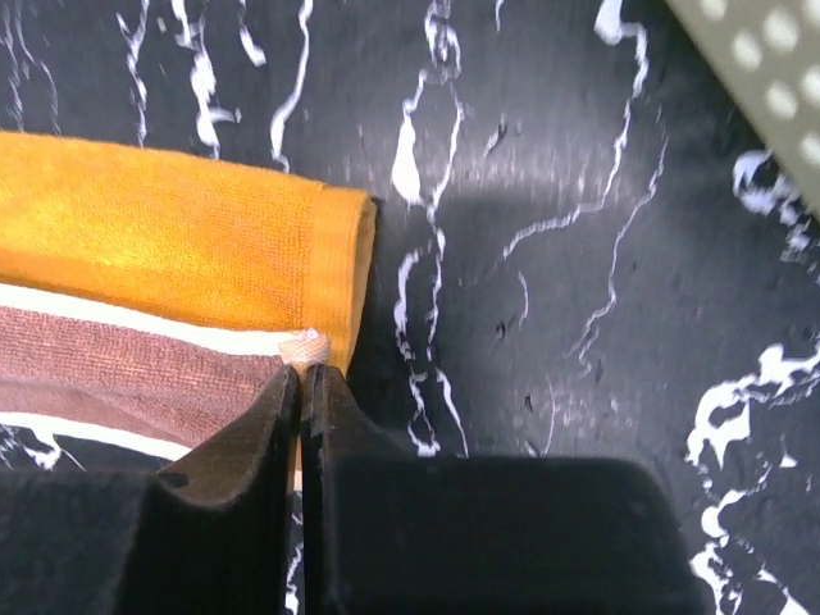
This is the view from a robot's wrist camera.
To reach the yellow towel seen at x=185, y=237, the hand has to go left.
In camera coordinates, the yellow towel has a depth of 7 inches.
